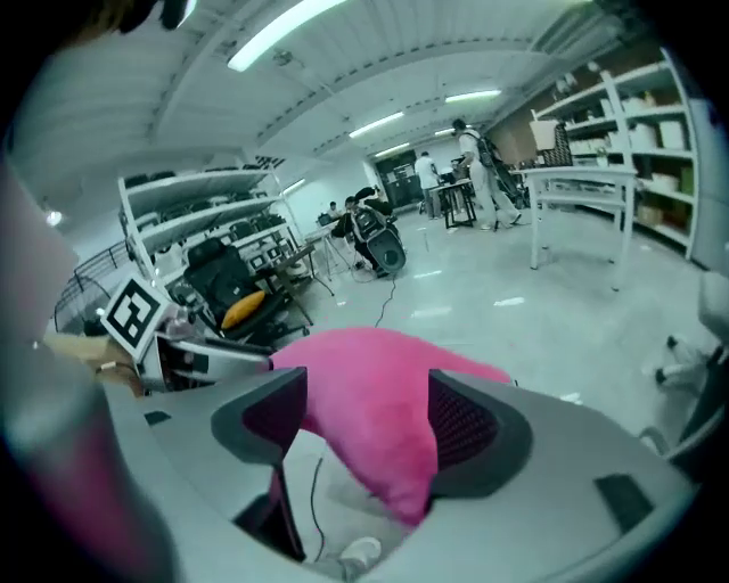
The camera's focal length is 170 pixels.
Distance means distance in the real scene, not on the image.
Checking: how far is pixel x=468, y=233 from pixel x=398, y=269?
4.7 feet
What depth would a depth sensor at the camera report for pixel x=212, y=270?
3.6 feet
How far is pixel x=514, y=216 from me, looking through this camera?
6.5 feet
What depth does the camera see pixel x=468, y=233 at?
7.5 feet
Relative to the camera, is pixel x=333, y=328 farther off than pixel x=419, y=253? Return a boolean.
False
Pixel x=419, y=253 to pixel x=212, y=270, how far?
7.6 feet
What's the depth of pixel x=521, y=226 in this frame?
6.3 feet
